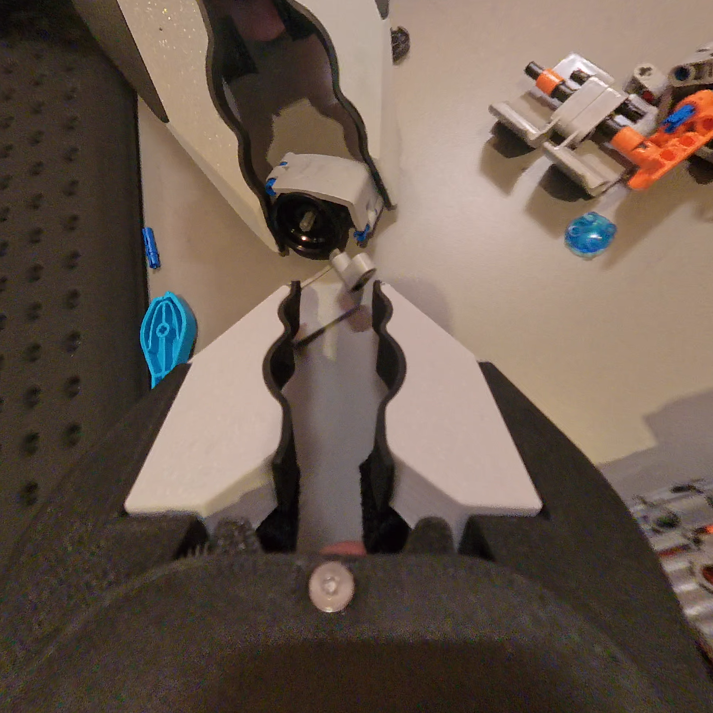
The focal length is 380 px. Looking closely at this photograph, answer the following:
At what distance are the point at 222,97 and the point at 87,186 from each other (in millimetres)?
110

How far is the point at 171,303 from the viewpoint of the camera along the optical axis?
0.182 meters

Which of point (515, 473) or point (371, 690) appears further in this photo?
point (515, 473)

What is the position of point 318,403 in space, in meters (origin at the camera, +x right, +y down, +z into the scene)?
(-0.018, 0.020, 0.168)

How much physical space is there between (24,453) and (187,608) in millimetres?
181

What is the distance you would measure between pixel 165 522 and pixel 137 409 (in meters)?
0.028

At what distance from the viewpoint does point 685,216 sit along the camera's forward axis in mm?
146

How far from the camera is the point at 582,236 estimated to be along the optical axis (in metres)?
0.148

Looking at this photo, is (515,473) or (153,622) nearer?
(153,622)

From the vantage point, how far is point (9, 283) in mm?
189

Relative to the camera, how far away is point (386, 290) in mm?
123

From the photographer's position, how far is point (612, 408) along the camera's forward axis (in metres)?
0.144

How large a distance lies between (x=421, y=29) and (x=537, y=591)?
0.233m

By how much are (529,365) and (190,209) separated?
18.2 cm

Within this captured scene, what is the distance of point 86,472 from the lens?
0.067 metres

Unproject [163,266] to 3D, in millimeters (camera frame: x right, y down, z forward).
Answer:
(-104, -49, 195)

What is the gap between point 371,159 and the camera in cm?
14.3

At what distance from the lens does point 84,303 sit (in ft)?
0.583

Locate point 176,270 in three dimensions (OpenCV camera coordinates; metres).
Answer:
(-0.096, -0.046, 0.193)

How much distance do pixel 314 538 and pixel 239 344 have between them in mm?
99
